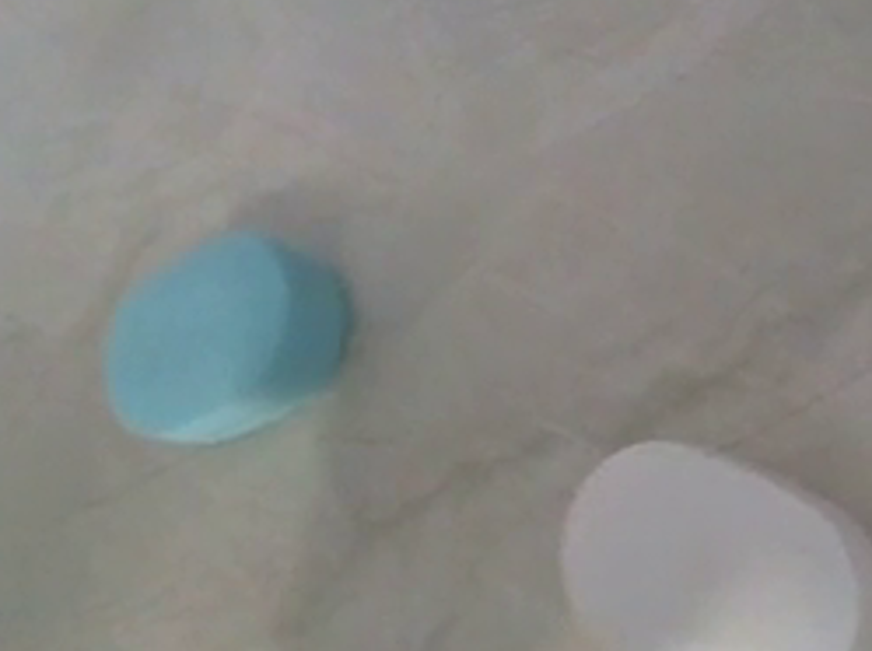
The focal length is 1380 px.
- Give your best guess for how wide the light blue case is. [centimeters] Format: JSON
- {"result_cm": 4.3}
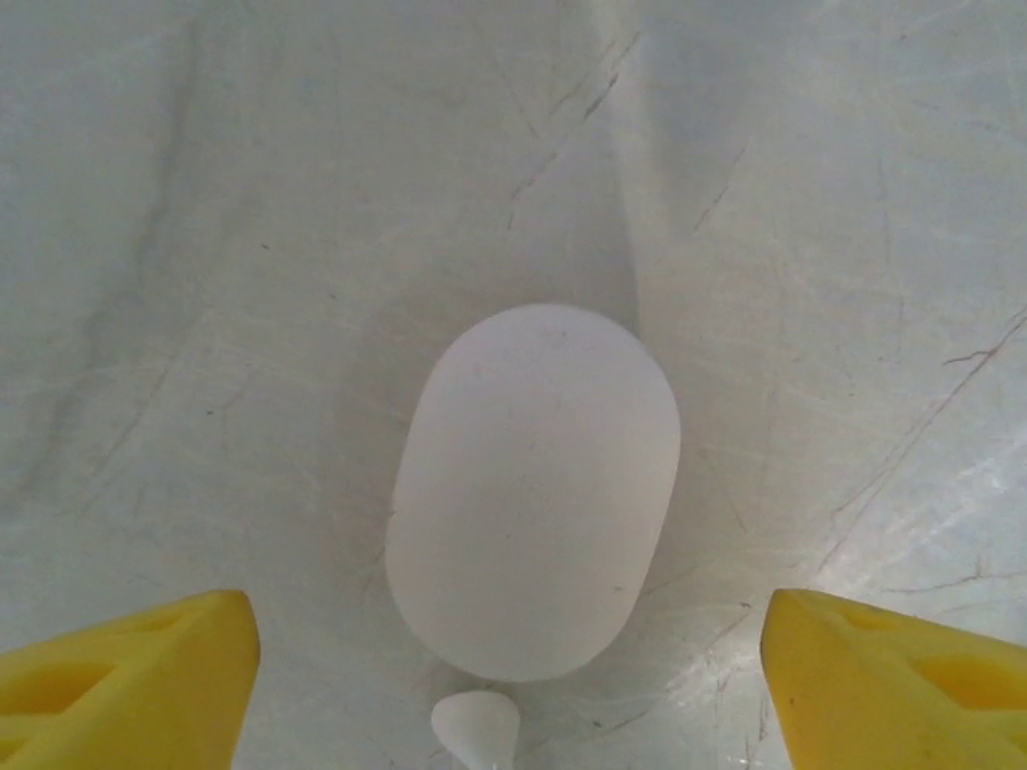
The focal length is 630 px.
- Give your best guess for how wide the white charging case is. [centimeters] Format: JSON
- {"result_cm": 4.0}
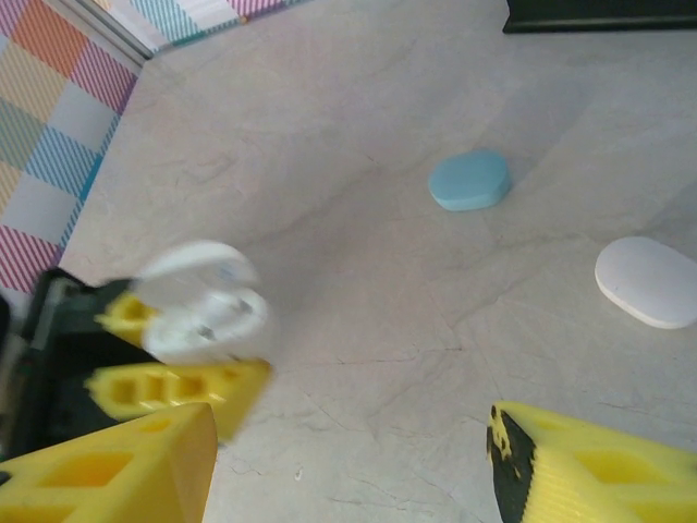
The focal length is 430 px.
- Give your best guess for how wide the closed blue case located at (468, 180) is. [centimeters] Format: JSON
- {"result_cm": 5.8}
